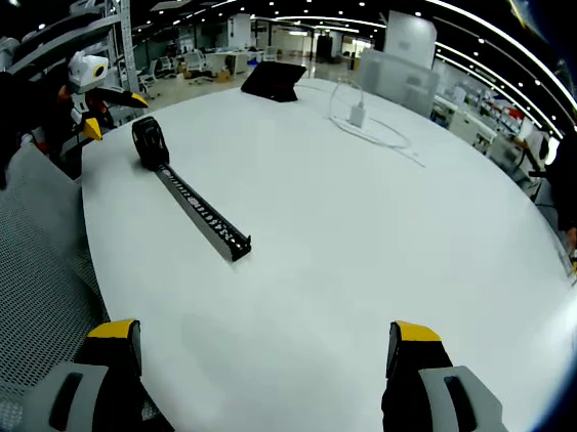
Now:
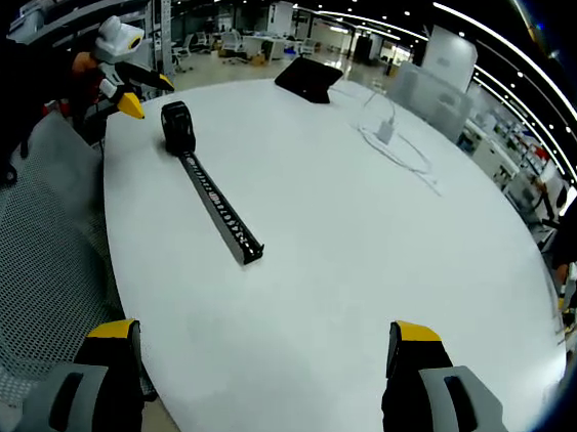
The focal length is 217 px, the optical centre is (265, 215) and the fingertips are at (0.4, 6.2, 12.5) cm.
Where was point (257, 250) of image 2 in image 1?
[245, 243]
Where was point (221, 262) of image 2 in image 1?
[210, 262]
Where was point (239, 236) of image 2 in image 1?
[223, 234]
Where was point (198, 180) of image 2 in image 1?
[175, 189]
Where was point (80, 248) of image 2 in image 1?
[66, 276]
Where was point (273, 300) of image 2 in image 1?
[269, 293]
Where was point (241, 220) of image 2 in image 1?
[223, 218]
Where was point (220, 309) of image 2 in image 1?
[215, 311]
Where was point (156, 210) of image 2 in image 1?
[137, 223]
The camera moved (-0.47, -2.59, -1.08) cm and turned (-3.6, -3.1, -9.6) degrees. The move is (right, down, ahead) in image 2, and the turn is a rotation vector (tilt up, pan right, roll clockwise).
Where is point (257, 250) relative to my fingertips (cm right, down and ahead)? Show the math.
Match in image 1: (245, 243)
Lens distortion: small
Without the rotation = (245, 243) rotated by (3.6, 3.1, 9.6) degrees = (254, 227)
Shift in y = 227 - 250 = -23 px
Pixels from centre = 227 - 215 = 12 px
Depth = (focal length * move down - pixels from centre * move ahead) / shift = (217 * (-2.59) - 12 * (-1.08)) / (-23) = (-562.03 - (-12.96)) / (-23) = -549.07 / (-23) = 23.9 cm
Right of the camera = (x - centre x) * depth / focal length = (257 - 265) * 23.9 / 217 = -0.9 cm
Down from the camera = (y - centre y) * depth / focal length = (250 - 215) * 23.9 / 217 = 3.9 cm
Offset = (right, down, depth) - fingertips = (-0.9, 3.9, 23.9) - (0.4, 6.2, 12.5) = (-1.3, -2.3, 11.4) cm
Between the fingers? no
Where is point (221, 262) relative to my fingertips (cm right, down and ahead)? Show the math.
Match in image 1: (210, 262)
Lens distortion: small
Without the rotation = (210, 262) rotated by (3.6, 3.1, 9.6) degrees = (217, 239)
Shift in y = 239 - 262 = -23 px
Pixels from centre = 239 - 215 = 24 px
Depth = (focal length * move down - pixels from centre * move ahead) / shift = (217 * (-2.59) - 24 * (-1.08)) / (-23) = (-562.03 - (-25.92)) / (-23) = -536.11 / (-23) = 23.3 cm
Right of the camera ≈ -4.8 cm
Down from the camera ≈ 5.2 cm
Offset = (right, down, depth) - fingertips = (-4.8, 5.2, 23.3) - (0.4, 6.2, 12.5) = (-5.2, -1.0, 10.8) cm
Between the fingers? no
